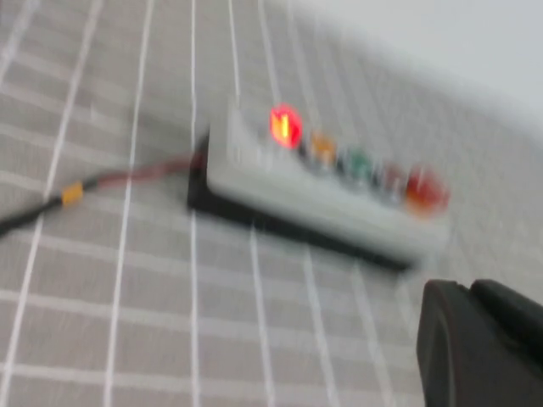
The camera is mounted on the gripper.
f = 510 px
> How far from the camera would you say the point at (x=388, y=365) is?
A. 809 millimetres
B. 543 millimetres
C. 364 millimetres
C
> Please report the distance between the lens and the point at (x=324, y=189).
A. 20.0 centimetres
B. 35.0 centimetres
B
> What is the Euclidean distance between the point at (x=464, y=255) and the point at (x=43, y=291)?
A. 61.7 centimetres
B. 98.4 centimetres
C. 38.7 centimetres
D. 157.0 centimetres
C
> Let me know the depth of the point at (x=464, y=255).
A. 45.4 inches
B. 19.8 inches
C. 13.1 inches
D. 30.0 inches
B
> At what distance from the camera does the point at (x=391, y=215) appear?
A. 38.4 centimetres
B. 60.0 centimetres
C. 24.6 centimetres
A
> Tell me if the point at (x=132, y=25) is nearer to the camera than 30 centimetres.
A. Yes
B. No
B
